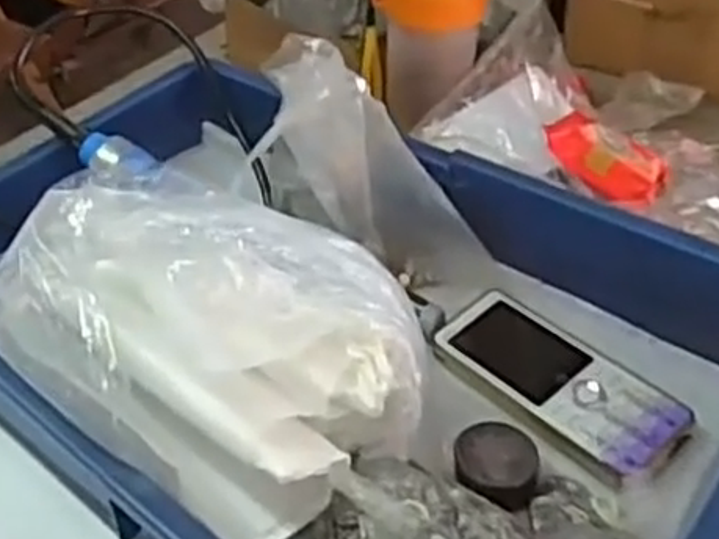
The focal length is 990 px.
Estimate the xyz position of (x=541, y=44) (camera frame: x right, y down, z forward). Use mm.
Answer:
(132, -168, 748)

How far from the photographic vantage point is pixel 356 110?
50.6 cm

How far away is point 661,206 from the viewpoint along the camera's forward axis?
66.8cm

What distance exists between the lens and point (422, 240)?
1.934 feet

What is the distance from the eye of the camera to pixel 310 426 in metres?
0.482

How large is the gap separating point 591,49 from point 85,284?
54.5cm

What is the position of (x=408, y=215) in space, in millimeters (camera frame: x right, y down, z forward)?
(26, -32, 576)

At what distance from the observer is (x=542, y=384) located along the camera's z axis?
53.2 centimetres

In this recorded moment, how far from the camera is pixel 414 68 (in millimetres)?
719

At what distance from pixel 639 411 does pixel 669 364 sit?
52 mm

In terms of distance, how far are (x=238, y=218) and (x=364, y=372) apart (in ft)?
0.295

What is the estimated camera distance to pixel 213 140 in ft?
2.381

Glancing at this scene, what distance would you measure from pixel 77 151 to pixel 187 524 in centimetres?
27.2

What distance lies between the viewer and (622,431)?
51.1 centimetres

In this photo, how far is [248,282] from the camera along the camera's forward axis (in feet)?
1.465

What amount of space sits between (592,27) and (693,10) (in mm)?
79

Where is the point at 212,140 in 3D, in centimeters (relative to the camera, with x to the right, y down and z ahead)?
(-10.9, -9.6, 72.5)
